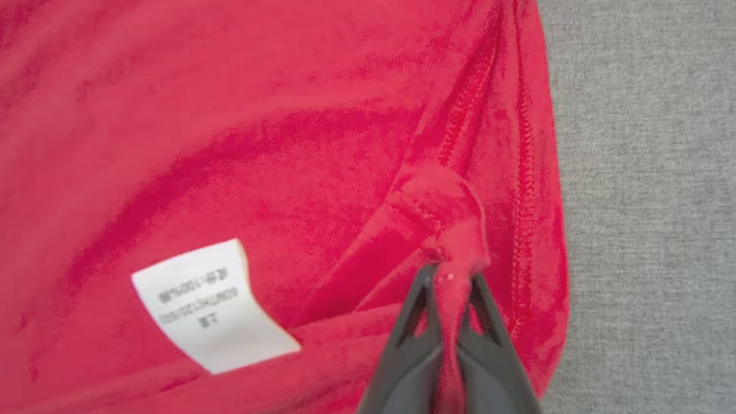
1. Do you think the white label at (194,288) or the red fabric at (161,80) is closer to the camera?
The white label
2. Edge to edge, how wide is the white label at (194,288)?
About 3.3 cm
